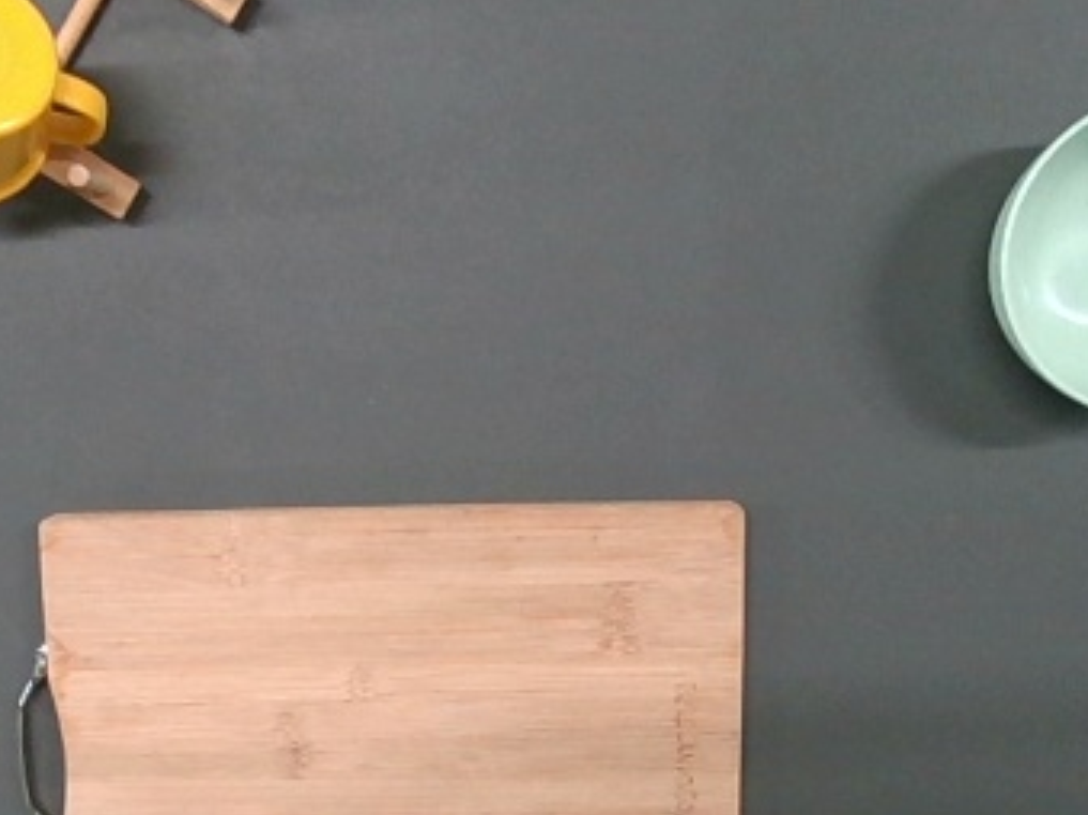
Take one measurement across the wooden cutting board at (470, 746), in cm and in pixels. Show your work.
Actual span: about 32.4 cm
Endpoints: (65, 746), (739, 746)
Apparent span = 739 - 65 = 674 px
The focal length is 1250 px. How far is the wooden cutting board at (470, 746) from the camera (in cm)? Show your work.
Depth = focal length * actual span / apparent span = 1250 * 32.4 / 674 = 60.1 cm
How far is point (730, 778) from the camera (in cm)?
59.2
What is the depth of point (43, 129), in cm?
50.5
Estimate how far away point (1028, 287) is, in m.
0.56
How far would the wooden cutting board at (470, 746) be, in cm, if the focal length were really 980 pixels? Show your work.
Depth = focal length * actual span / apparent span = 980 * 32.4 / 674 = 47.1 cm
